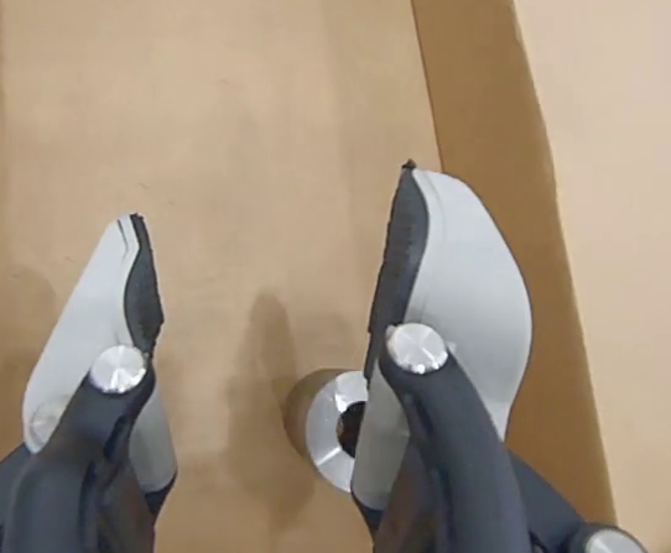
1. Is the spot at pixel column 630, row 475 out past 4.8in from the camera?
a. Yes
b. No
a
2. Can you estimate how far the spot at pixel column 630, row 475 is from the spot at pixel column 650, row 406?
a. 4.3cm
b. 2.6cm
b
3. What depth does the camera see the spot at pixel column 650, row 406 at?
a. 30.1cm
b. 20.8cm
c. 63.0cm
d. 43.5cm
b
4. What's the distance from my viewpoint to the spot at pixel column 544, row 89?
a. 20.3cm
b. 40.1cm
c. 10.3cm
a
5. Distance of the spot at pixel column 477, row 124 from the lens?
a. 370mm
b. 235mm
b
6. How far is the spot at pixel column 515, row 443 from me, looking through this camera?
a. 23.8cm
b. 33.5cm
a
